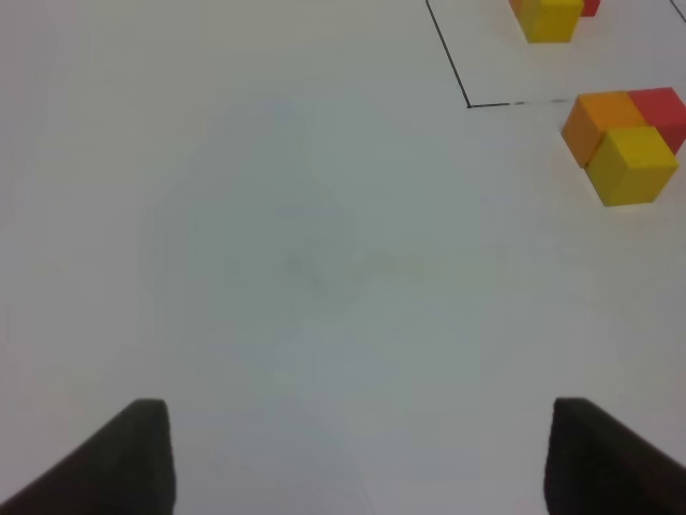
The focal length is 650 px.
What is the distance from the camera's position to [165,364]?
1.285 ft

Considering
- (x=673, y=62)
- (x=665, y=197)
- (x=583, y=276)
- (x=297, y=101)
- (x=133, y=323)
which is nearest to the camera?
(x=133, y=323)

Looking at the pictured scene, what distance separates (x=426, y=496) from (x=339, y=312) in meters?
0.123

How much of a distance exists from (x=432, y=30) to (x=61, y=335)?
414mm

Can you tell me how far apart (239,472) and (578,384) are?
0.672ft

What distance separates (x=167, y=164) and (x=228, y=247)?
9.3cm

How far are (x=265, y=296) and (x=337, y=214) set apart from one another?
8.6cm

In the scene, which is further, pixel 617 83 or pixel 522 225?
pixel 617 83

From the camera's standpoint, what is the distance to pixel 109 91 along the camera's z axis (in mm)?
536

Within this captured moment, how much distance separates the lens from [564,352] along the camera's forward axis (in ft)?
1.335

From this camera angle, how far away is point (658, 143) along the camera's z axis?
1.529ft

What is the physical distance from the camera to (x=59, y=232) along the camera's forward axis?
44.8cm

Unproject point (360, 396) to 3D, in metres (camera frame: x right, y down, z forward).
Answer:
(0.011, 0.083, 0.384)

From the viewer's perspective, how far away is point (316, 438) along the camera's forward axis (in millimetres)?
368

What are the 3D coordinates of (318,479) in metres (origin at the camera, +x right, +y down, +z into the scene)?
(-0.012, 0.121, 0.354)

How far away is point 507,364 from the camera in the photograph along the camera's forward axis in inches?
15.78

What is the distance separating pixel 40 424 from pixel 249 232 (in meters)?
0.175

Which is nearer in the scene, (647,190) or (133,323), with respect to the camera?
(133,323)

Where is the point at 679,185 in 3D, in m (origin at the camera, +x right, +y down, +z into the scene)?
(0.255, -0.052, 0.498)

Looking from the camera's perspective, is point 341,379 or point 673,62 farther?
point 673,62

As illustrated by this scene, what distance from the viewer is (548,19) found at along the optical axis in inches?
22.97

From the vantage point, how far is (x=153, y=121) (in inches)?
20.35

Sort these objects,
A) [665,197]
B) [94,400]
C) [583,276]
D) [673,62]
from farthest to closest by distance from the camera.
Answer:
[673,62] → [665,197] → [583,276] → [94,400]
